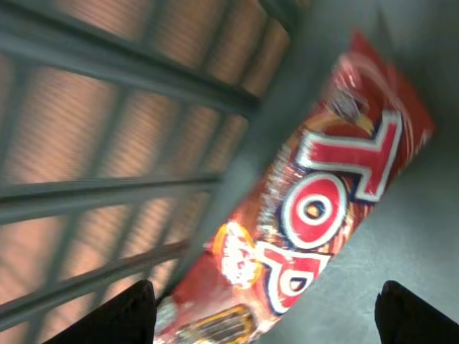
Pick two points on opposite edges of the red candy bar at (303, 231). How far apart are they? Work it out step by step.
Actual size ≈ 4.2 cm
Opposite edges: (250, 194), (334, 253)
Size in pixels = √((334 - 250)² + (253 - 194)²) = 103 px
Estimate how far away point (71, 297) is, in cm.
10.5
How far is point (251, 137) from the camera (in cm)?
14.6
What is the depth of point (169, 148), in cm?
10.5
